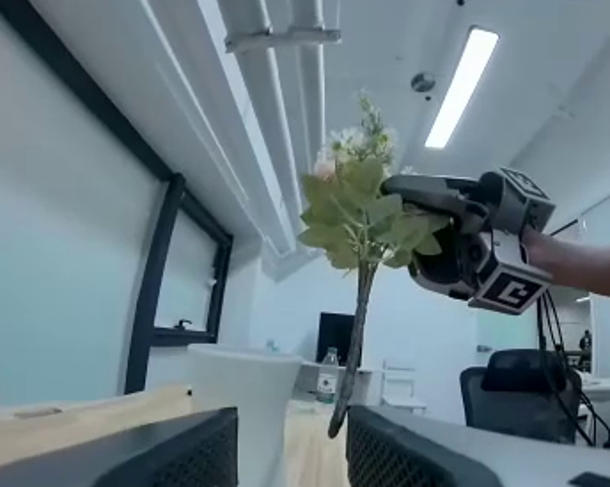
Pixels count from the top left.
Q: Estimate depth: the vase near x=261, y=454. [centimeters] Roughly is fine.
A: About 13 centimeters.
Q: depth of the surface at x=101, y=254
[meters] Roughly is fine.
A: About 0.98 meters.
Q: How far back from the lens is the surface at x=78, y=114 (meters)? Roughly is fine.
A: About 0.81 meters.
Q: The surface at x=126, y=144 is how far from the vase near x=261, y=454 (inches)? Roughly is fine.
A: About 54 inches.
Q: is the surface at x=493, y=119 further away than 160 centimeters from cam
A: Yes.
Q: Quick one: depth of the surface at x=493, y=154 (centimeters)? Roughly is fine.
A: About 312 centimeters.
